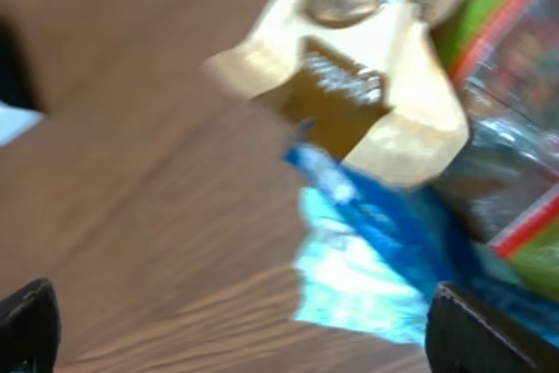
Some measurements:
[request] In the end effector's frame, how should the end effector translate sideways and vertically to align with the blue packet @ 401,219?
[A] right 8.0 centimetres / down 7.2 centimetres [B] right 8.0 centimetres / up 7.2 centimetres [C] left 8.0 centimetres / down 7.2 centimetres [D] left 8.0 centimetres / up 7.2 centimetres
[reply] [A]
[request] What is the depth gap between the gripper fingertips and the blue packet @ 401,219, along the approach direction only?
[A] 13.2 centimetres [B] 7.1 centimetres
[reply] [A]
